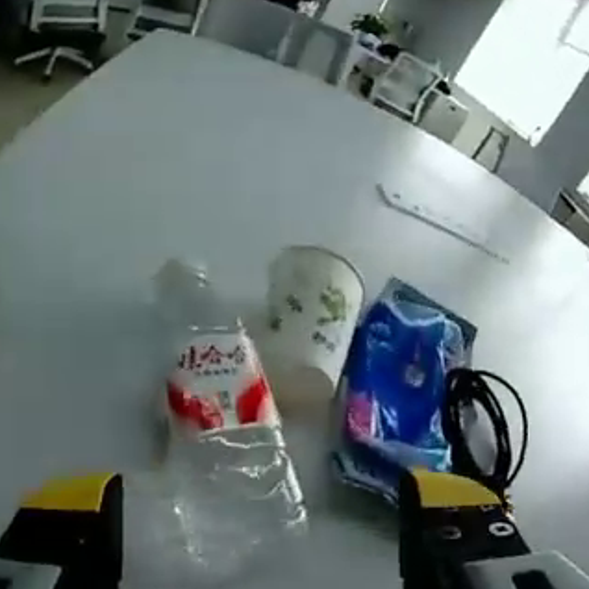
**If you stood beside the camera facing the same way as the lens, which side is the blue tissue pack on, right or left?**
right

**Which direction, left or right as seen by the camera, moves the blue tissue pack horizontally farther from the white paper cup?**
right

